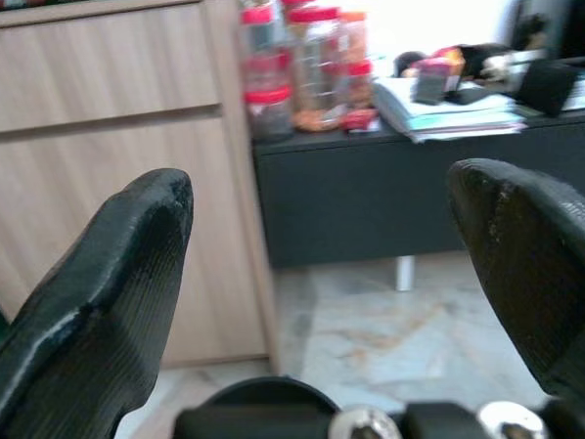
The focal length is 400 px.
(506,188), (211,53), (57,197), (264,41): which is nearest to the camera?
(506,188)

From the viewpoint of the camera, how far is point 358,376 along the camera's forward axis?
0.987 meters

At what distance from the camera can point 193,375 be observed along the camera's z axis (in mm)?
1001

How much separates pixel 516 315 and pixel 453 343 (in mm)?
1089

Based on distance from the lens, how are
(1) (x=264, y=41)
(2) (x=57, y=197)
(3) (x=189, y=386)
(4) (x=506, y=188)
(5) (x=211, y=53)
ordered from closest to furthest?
(4) (x=506, y=188) < (5) (x=211, y=53) < (2) (x=57, y=197) < (1) (x=264, y=41) < (3) (x=189, y=386)

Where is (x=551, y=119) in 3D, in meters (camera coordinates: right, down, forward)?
(0.564, -0.218, 0.877)

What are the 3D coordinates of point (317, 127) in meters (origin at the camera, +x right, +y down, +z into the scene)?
(0.056, -0.211, 0.915)

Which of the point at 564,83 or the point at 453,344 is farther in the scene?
the point at 453,344

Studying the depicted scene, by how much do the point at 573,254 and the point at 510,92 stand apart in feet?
3.625

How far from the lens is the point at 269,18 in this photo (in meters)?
0.814

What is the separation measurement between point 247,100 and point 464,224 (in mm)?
820

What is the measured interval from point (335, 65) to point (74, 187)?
591 millimetres

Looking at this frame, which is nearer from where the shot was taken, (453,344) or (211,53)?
(211,53)

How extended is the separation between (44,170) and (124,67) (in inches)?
9.47

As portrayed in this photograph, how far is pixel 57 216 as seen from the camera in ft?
2.392

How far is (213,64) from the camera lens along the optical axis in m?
0.606

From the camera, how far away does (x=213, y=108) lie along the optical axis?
64.5cm

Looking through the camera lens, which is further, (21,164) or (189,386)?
(189,386)

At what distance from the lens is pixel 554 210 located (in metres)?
0.067

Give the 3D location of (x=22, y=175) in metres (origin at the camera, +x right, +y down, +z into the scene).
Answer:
(-0.470, -0.077, 0.681)

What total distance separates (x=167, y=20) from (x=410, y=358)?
3.020ft

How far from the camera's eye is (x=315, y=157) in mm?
869

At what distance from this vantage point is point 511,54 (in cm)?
110.8
